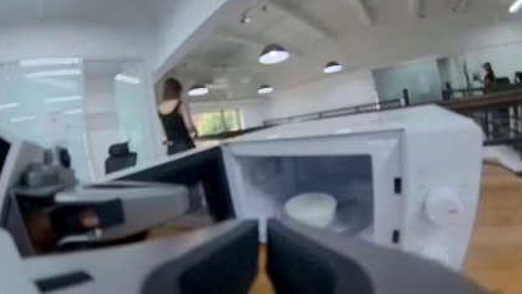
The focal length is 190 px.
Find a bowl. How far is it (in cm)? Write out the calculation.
Pixel: (309, 209)
Edges: (285, 203), (335, 213)
Size in pixels = √((335 − 285)² + (213 − 203)²) = 51 px
Real size ≈ 9.8 cm
Distance from the camera = focal length × real size / size in pixels = 190 × 9.8 / 51 = 36.5 cm
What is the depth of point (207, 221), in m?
0.362
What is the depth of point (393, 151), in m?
0.201
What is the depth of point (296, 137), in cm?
29.1
